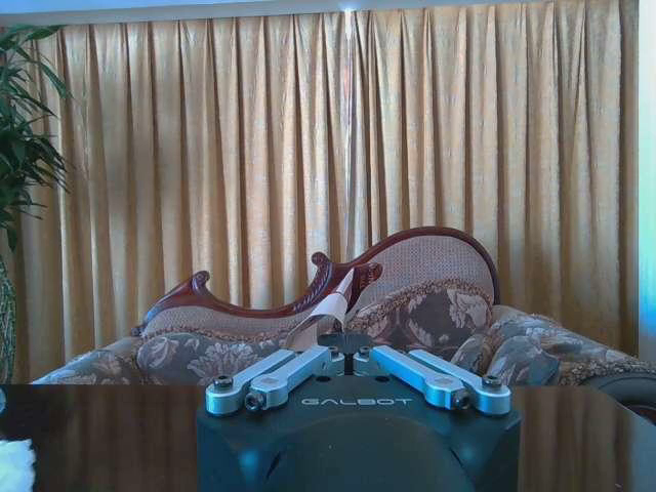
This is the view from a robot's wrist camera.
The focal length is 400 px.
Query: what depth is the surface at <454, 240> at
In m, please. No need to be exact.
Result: Estimated at 1.81 m.
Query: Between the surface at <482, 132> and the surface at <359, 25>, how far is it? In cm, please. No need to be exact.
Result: Around 97 cm, point to point.
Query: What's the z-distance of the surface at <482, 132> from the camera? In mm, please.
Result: About 2355 mm from the camera.
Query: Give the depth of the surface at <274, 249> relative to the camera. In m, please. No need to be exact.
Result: Estimated at 2.42 m.
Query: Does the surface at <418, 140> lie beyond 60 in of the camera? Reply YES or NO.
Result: YES
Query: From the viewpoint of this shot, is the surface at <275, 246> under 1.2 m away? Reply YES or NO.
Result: NO
